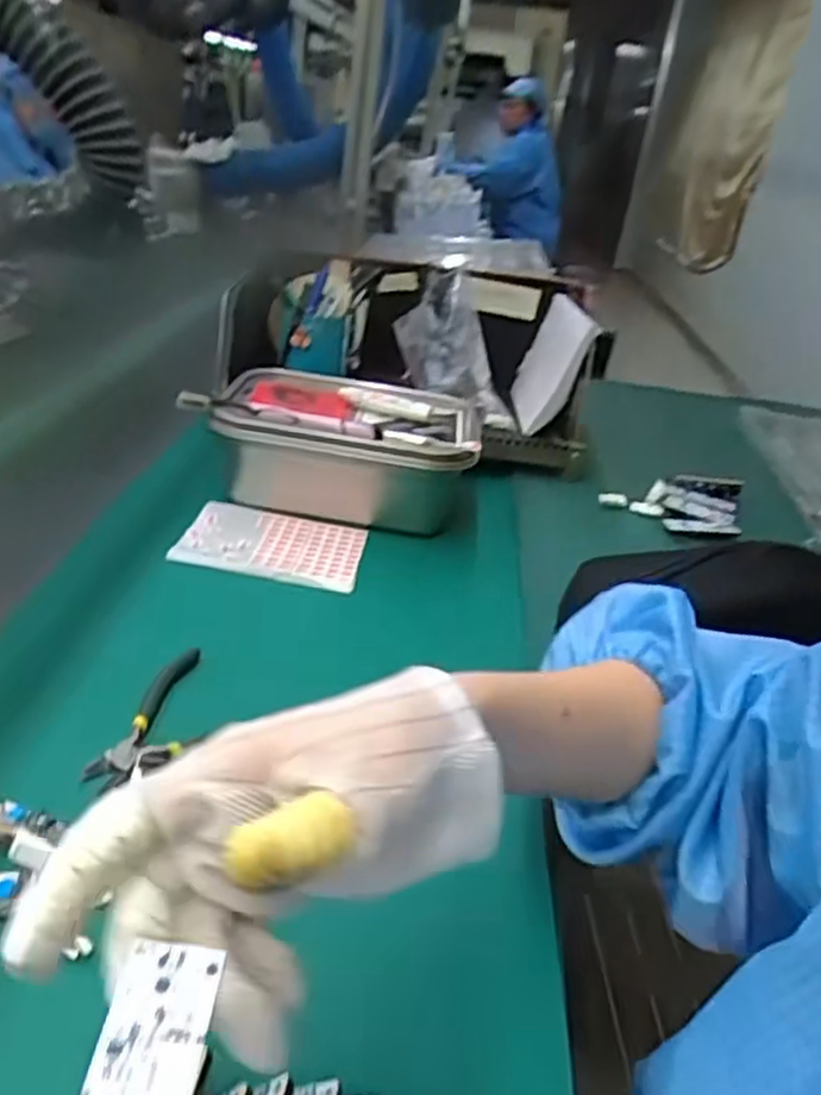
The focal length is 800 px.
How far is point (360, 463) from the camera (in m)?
0.709
